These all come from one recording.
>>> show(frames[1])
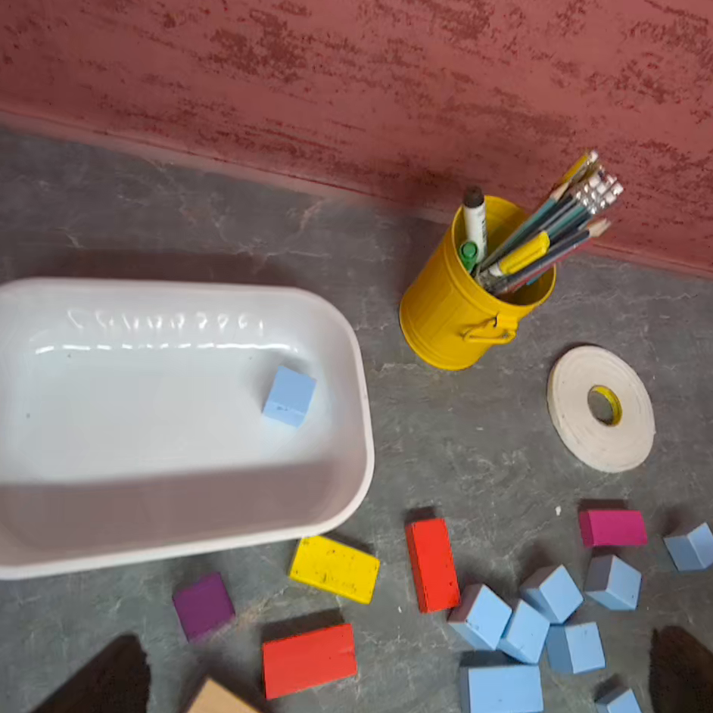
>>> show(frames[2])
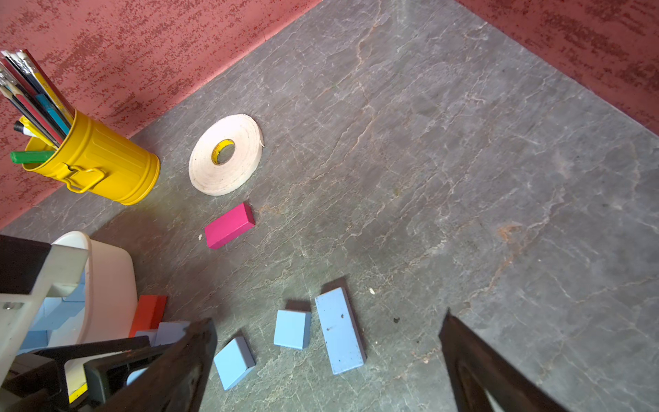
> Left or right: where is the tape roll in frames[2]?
Left
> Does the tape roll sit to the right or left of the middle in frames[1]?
Right
